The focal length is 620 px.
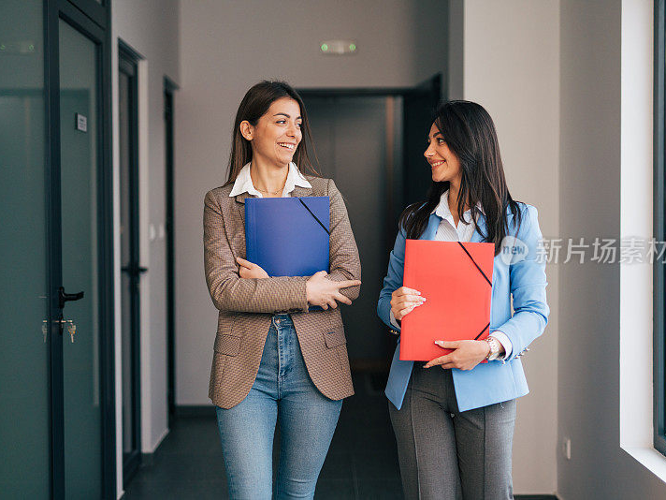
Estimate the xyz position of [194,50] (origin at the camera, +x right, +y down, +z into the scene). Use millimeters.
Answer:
(-994, -1429, 4419)

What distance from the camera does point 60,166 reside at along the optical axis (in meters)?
2.32

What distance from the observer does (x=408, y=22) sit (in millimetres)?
4417

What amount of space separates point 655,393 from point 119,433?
234cm

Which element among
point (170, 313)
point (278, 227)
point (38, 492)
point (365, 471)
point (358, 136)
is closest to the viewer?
point (278, 227)

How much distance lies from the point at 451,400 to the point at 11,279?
1381mm

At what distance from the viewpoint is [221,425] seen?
163 centimetres

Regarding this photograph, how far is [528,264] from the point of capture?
1.59m

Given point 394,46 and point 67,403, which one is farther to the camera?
point 394,46

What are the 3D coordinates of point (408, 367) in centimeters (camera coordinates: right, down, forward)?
(20, 31, 161)

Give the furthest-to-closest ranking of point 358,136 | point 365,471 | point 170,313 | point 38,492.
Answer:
point 358,136 → point 170,313 → point 365,471 → point 38,492

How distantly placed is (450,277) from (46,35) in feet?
5.53

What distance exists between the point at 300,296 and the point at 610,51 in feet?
5.21

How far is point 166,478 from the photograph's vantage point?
130 inches

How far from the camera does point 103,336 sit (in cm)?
279

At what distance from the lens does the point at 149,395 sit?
11.7 ft

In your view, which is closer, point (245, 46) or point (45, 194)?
point (45, 194)

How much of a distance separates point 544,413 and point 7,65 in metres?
2.58

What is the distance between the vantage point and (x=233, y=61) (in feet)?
14.5

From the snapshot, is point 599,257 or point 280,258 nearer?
point 280,258

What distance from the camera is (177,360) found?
4455mm

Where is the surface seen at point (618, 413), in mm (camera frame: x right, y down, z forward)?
(1039, 594, 2245)

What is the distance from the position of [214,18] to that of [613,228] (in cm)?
324
